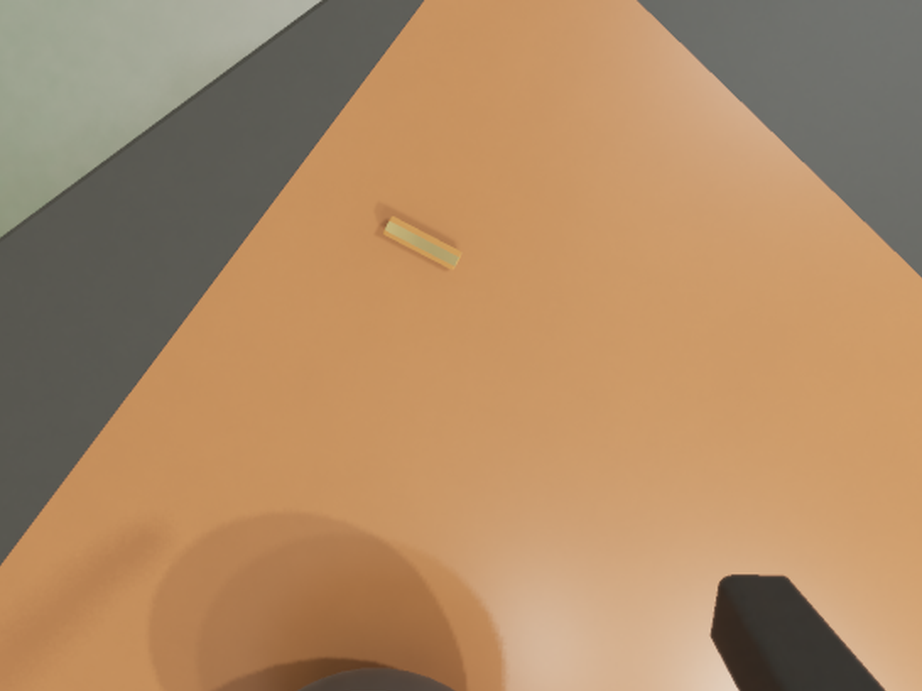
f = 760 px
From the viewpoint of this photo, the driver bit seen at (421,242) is 29.3 cm away.
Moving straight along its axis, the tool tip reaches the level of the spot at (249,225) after 21.4 cm.
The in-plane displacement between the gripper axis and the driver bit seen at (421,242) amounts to 1.1 cm to the right and 1.5 cm up.
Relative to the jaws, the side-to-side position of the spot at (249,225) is 5.8 cm to the left.
